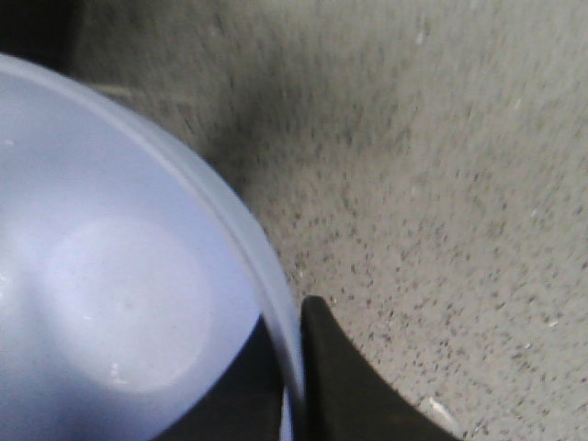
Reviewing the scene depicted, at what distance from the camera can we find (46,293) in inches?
5.88

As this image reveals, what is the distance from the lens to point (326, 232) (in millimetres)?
230

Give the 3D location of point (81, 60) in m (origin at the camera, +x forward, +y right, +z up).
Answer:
(0.240, -0.115, 0.080)

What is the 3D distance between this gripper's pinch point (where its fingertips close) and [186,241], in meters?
0.047

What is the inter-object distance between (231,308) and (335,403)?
0.074m

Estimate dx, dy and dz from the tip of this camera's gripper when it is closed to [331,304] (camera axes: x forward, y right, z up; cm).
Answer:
(10.9, 1.6, -1.5)

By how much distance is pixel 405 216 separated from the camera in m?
0.231

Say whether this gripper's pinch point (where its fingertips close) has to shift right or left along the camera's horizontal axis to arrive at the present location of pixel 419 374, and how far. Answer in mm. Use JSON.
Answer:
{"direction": "right", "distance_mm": 59}

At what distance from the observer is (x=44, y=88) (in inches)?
4.37

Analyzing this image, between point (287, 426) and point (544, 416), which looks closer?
point (287, 426)

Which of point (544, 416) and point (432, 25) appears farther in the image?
point (432, 25)

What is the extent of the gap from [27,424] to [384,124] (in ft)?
0.649

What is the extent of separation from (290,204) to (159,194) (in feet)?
0.347

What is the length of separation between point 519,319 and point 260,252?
0.179 meters

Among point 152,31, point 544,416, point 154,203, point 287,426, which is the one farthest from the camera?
point 152,31

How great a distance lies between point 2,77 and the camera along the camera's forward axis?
0.106 metres

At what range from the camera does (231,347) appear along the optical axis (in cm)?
14.1

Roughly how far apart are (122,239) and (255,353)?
77mm

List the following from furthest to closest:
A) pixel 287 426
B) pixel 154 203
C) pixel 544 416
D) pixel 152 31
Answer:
pixel 152 31 → pixel 544 416 → pixel 154 203 → pixel 287 426

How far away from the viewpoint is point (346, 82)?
0.240 metres

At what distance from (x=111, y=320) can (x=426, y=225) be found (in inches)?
6.07

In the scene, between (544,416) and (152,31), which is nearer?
(544,416)

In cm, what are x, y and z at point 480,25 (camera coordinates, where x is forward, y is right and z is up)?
(24.4, 9.9, 10.0)

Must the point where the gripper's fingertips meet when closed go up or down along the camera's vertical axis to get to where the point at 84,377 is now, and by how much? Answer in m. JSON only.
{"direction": "down", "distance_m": 0.024}

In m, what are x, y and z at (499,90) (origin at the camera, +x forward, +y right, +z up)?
(0.239, 0.106, 0.064)

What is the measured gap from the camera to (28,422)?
14.6 cm

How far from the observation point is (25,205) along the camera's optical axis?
141 mm
